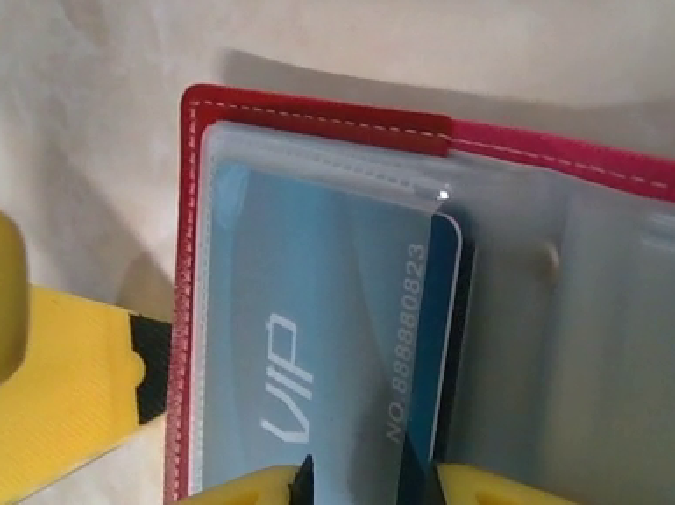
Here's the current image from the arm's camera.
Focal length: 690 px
If the gripper moved straight forward, would it pass the blue credit card at a distance of more than 10 mm?
Yes.

Would a 12 mm advance of the gripper push its fingertips past the spot where they're even with the blue credit card?
No.

